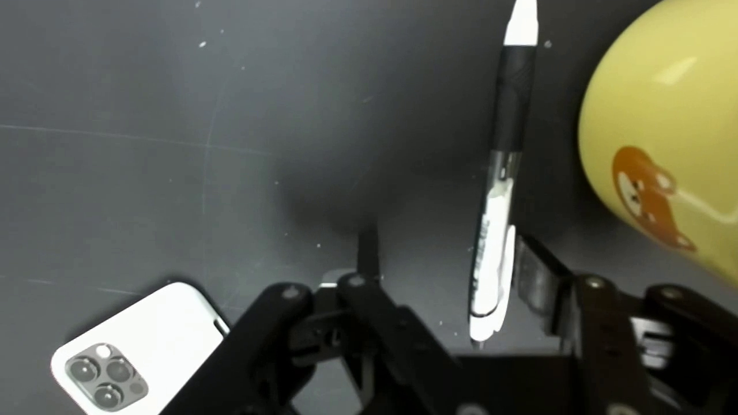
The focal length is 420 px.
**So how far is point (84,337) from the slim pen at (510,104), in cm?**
approximately 19.4 cm

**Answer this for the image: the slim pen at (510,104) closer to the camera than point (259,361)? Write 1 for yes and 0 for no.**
0

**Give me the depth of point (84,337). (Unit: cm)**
approximately 17.8 cm

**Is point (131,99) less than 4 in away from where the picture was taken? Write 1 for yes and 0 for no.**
0

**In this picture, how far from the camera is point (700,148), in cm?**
approximately 8.9 cm

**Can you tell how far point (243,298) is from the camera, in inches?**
approximately 7.0 in

